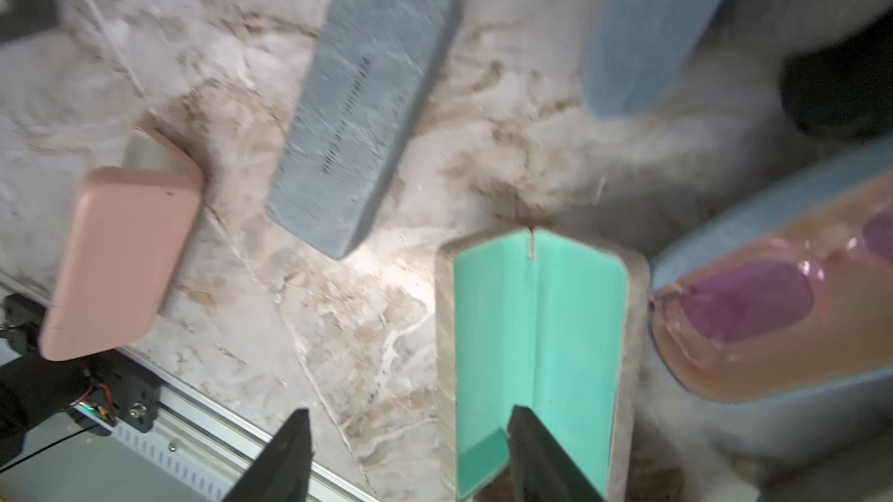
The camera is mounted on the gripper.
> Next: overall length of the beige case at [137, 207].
6.9 in.
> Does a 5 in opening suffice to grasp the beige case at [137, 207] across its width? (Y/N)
Y.
